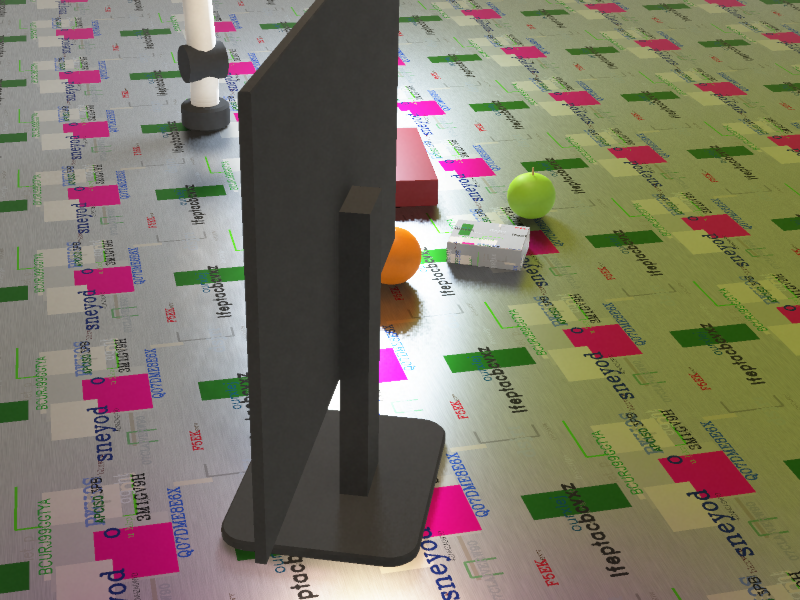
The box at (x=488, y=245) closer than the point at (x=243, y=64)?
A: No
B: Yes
B: Yes
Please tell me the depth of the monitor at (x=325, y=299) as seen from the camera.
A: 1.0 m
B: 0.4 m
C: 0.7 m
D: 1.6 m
A: 1.0 m
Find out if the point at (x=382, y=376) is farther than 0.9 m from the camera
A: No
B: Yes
B: Yes
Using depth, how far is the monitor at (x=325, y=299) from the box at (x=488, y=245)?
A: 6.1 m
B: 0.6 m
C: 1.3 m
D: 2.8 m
B: 0.6 m
